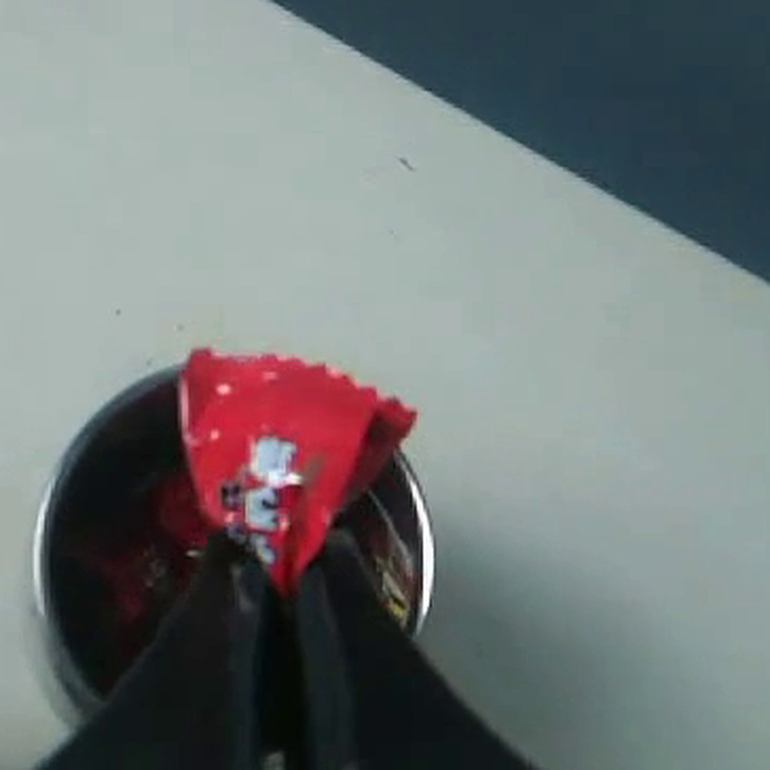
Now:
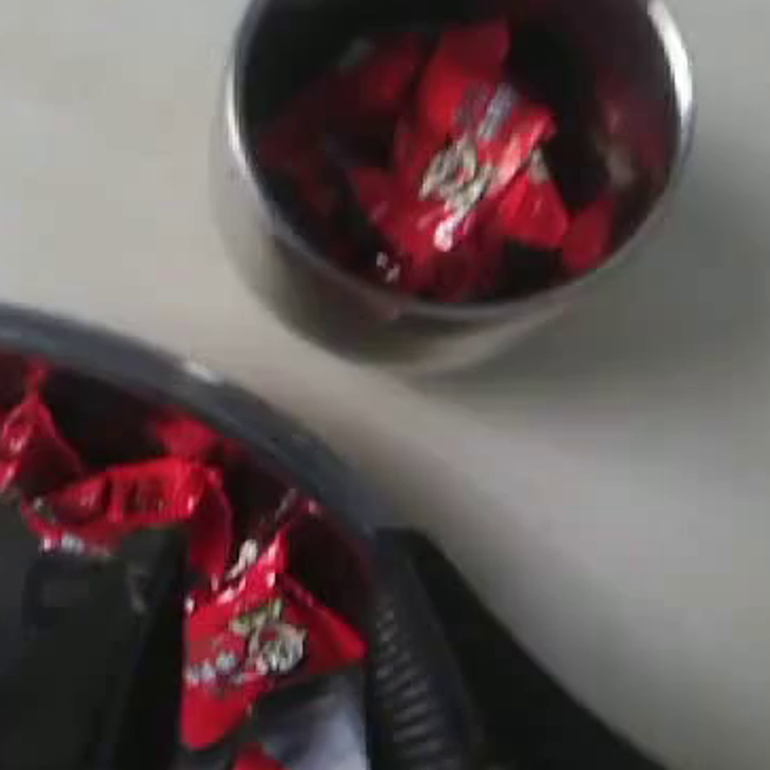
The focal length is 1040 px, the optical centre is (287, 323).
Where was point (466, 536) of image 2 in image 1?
out of view
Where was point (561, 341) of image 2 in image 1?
hidden
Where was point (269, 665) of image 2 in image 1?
out of view
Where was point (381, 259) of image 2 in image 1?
hidden
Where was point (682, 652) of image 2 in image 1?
out of view
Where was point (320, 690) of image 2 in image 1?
out of view
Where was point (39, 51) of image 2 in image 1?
out of view
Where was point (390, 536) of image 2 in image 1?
on the gripper
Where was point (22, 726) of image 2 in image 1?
on the gripper
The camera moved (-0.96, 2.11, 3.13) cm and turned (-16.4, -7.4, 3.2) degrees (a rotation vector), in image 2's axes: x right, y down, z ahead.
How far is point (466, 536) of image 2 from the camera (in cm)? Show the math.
Match in image 1: out of view, so can't triangulate
Estimated depth ≈ 20.7 cm
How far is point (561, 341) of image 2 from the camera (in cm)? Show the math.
Match in image 1: hidden, so can't triangulate
Estimated depth ≈ 21.3 cm
